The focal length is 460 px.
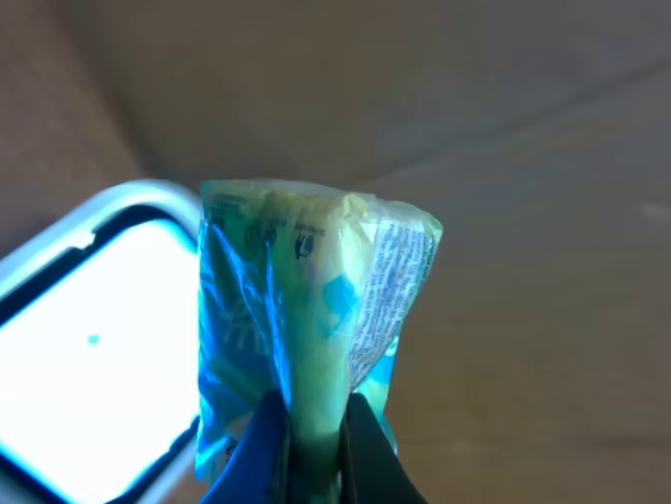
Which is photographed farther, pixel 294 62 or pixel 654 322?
pixel 294 62

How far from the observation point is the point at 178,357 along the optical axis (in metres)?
0.143

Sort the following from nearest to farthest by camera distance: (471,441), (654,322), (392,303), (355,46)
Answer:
(392,303) → (654,322) → (355,46) → (471,441)

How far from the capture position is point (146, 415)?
5.40 inches

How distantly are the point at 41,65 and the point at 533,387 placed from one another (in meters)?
0.267

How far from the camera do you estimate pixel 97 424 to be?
5.06 inches

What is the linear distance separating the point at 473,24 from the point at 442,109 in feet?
0.102

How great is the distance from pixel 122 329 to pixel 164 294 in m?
0.016

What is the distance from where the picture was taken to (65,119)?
0.692 ft

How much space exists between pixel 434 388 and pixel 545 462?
58 millimetres

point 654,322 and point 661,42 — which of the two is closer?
point 661,42

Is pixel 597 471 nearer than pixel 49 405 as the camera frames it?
No

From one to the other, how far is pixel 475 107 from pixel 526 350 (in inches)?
4.03

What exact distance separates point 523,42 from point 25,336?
0.585 ft

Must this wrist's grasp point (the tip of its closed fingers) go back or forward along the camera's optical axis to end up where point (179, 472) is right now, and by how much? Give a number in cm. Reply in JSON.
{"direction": "forward", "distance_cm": 4.7}

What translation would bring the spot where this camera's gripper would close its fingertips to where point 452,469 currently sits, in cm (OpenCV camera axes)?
(6.2, 7.8, 13.9)

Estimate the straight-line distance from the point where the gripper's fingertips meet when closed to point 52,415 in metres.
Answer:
0.081

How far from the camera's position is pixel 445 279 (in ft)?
0.654

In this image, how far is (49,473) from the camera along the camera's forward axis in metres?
0.119

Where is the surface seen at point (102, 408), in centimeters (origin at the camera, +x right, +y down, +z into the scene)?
(-6.7, 4.5, 13.0)

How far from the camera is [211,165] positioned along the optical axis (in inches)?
9.44

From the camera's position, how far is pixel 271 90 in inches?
8.25

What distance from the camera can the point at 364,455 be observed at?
0.220 feet

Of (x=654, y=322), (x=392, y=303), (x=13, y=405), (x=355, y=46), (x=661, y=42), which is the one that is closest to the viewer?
(x=392, y=303)

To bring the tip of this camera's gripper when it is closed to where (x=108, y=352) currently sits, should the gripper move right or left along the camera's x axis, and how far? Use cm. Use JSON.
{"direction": "left", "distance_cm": 6.5}

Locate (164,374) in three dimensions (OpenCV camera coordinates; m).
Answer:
(-0.054, 0.038, 0.141)

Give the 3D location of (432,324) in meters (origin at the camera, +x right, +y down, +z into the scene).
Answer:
(0.045, 0.033, 0.210)
